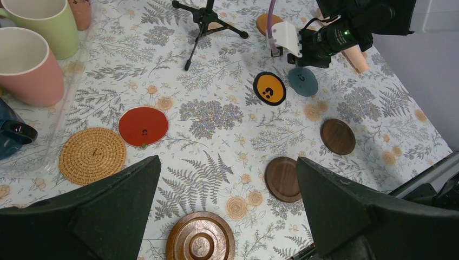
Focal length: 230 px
Q: Which horizontal direction does the blue coaster at x=301, y=78 take toward the cork coaster at x=93, y=154 in this image, right or left?
A: left
Q: To get the blue coaster at x=301, y=78 over to the tripod stand at x=204, y=15, would it have to go right or left in the image?
A: left
Q: If the robot picked up the red coaster at x=142, y=124, which horizontal direction would it need to carry it to reach the blue coaster at x=301, y=78?
A: right
